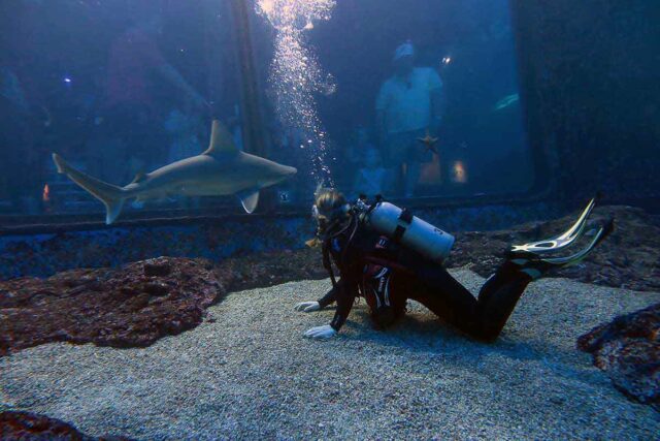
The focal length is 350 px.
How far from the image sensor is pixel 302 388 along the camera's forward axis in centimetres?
212

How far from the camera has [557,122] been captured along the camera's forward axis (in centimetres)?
846

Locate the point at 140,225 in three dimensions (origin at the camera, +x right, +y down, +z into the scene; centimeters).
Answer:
(-298, 8, 550)

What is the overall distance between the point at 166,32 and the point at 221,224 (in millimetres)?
11414

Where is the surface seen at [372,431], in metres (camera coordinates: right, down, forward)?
(0.21, 1.05, 1.75)

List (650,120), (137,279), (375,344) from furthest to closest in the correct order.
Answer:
(650,120)
(137,279)
(375,344)

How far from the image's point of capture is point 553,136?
8.44 m

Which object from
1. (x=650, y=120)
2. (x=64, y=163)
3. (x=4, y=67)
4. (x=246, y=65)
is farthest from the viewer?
(x=4, y=67)

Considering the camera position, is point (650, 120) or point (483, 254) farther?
point (650, 120)

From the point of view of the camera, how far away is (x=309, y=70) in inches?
604

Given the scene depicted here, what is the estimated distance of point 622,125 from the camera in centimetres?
857

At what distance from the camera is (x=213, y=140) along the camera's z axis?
6328mm

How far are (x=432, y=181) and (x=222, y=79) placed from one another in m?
9.59

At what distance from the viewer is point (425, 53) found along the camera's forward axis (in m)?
17.2

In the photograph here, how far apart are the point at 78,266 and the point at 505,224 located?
810 centimetres

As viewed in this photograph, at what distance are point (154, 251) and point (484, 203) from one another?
659cm

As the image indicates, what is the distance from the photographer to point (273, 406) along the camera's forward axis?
196cm

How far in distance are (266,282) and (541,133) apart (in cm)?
777

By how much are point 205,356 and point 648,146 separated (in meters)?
10.9

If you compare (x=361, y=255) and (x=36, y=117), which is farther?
(x=36, y=117)

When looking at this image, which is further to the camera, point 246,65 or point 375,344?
point 246,65

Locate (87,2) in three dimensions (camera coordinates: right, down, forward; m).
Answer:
(-9.38, -8.40, 13.48)

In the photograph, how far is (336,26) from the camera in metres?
15.9
